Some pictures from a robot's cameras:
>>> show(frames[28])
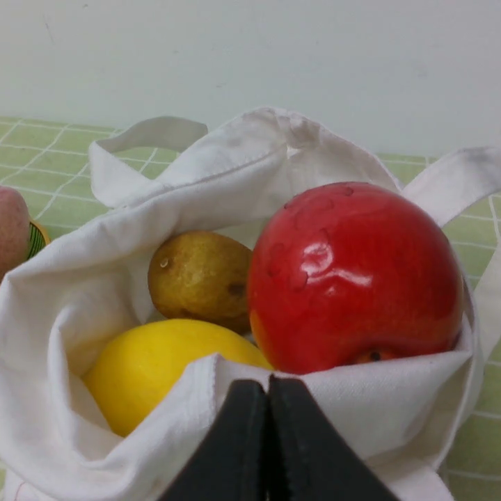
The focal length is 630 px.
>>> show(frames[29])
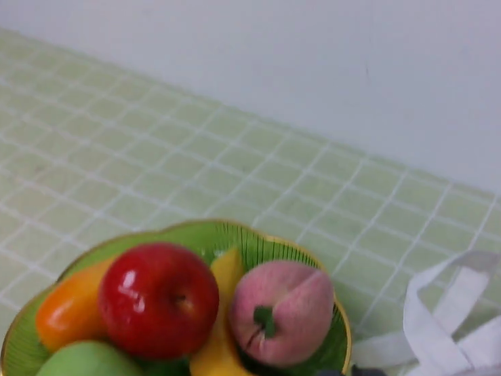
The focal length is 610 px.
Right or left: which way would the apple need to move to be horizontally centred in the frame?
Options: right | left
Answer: right
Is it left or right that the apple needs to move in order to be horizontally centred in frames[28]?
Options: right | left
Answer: left
